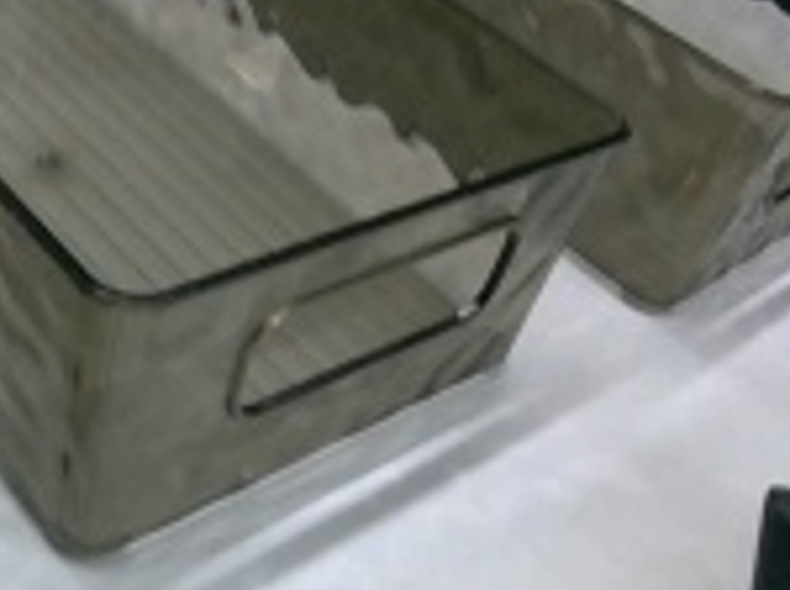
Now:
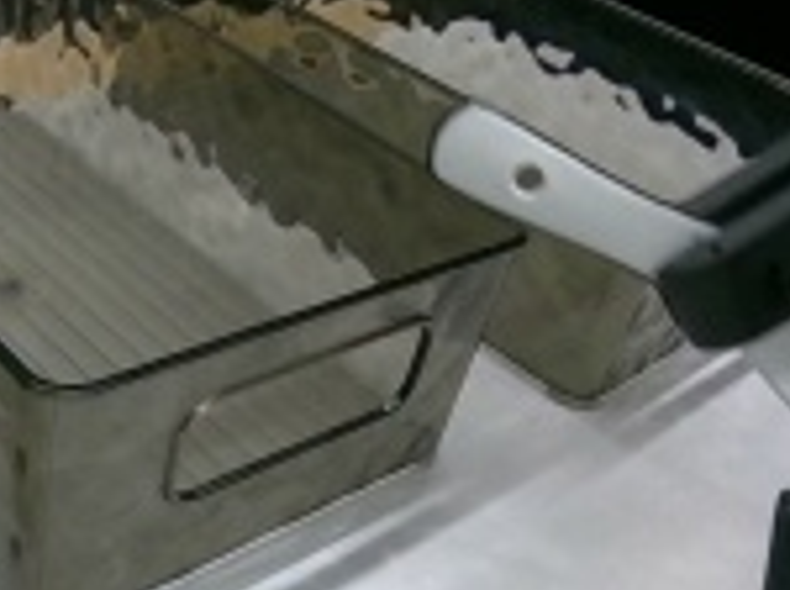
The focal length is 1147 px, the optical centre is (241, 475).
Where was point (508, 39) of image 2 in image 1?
out of view
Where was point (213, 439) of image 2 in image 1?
[281, 351]
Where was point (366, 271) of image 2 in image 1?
[441, 160]
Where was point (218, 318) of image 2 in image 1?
[279, 208]
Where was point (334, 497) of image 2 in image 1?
[398, 408]
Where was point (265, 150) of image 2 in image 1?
[334, 17]
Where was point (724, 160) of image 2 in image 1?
out of view
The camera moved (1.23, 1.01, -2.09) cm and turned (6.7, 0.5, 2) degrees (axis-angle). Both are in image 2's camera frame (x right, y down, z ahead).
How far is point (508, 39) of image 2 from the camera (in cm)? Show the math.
Same point in image 1: out of view, so can't triangulate
Depth: about 51.2 cm
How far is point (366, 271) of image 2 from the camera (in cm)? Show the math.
Same point in image 1: (441, 160)
Lens distortion: small
Without the rotation = (441, 160) rotated by (-6.7, -0.5, -2) degrees = (417, 294)
Parallax in x = 417 - 366 = 51 px
Pixels from centre = 417 - 241 = 176 px
Depth = (focal length * move right - pixels from centre * move ahead) / parallax = (1147 * 1.23 - 176 * (-2.09)) / 51 = (1410.81 - (-367.84)) / 51 = 1778.65 / 51 = 34.9 cm
